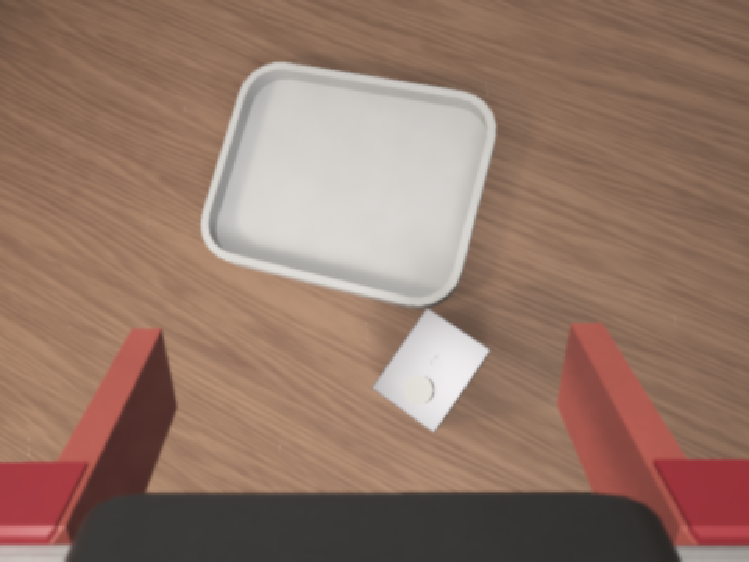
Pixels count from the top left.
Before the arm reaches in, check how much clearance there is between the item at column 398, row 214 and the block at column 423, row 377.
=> 0.9 centimetres
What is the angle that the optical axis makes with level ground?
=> 77°
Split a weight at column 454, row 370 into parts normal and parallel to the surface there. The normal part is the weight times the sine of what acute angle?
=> 90°
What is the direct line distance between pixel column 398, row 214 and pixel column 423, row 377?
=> 17.6 centimetres
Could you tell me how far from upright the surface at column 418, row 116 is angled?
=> 90°
